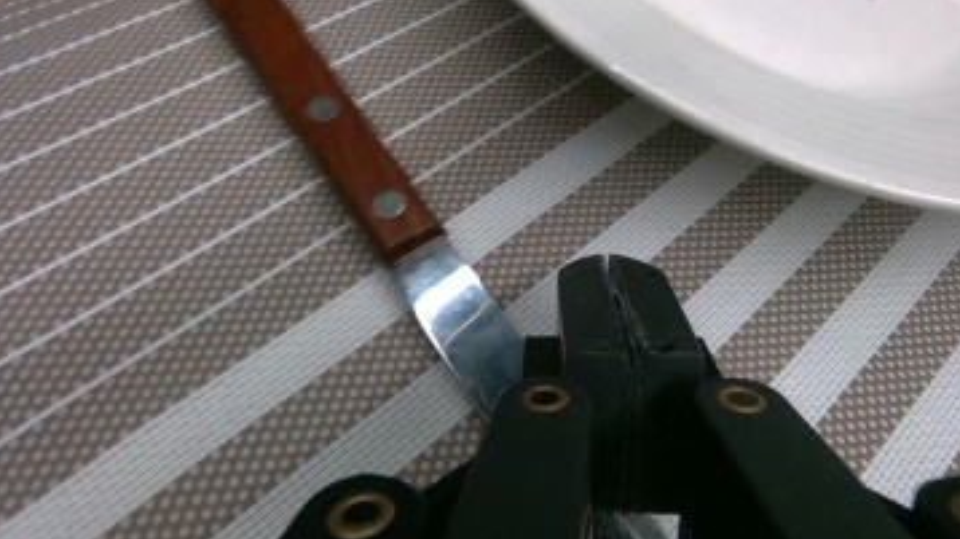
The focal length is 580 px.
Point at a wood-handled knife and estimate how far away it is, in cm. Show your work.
Position in the image: (473, 336)
Edges: (334, 181), (382, 148)
Apparent size = sqrt((382 - 334)**2 + (181 - 148)**2) = 58 px
Physical size ~ 1.2 cm
Distance from the camera = focal length * physical size / apparent size = 580 * 1.2 / 58 = 12.0 cm
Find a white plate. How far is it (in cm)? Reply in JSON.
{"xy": [907, 68], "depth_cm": 15.1}
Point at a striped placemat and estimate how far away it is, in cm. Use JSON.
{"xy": [218, 376], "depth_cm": 10.3}
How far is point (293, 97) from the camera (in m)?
0.124
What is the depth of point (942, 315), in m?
0.127
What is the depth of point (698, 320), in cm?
11.9
